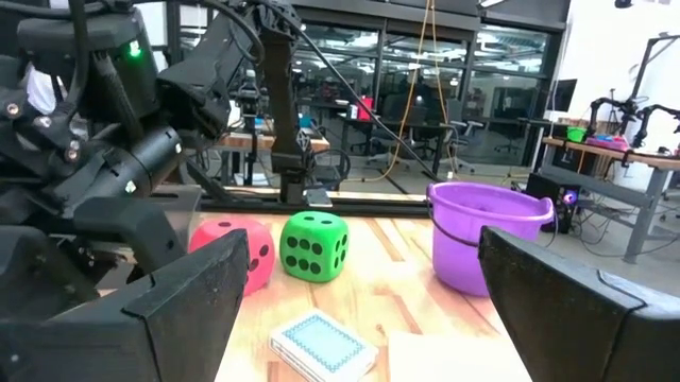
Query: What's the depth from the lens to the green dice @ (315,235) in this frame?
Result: 0.464 m or so.
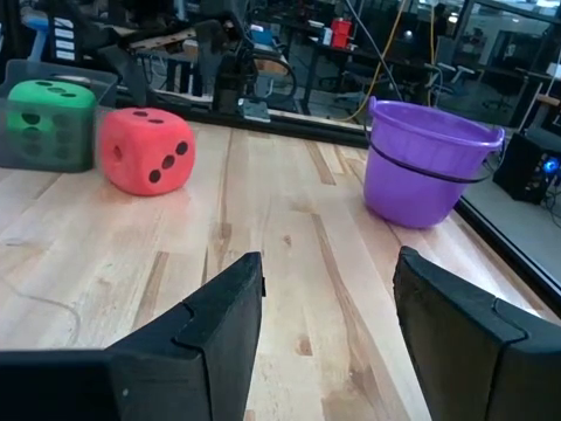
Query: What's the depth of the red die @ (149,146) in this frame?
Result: 0.412 m or so.
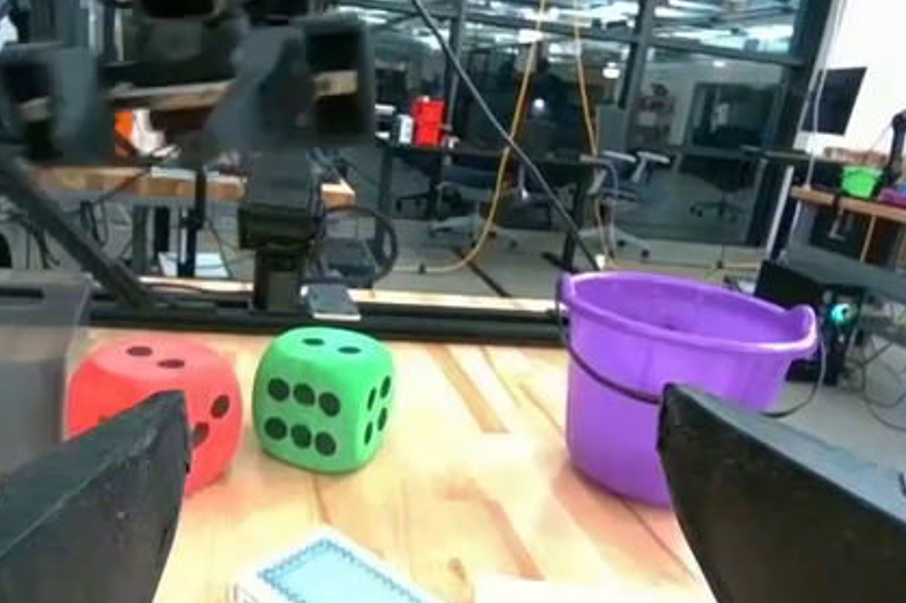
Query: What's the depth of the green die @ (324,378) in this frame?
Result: 0.460 m or so.
